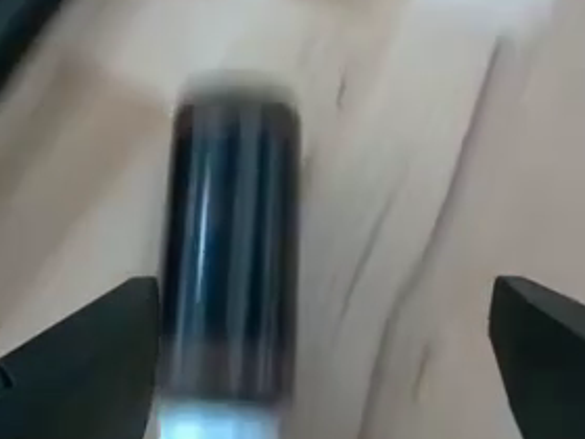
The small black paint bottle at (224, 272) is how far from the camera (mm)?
It's 147 millimetres away.
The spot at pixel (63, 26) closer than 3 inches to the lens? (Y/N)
N
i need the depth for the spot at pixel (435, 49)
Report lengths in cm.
Maybe 21.0 centimetres.
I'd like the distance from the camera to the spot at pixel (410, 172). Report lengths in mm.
Close to 194 millimetres.
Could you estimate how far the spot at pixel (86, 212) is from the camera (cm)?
Looks like 18.2 centimetres.
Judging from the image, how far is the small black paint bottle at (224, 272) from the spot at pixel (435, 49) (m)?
It's about 0.108 metres.
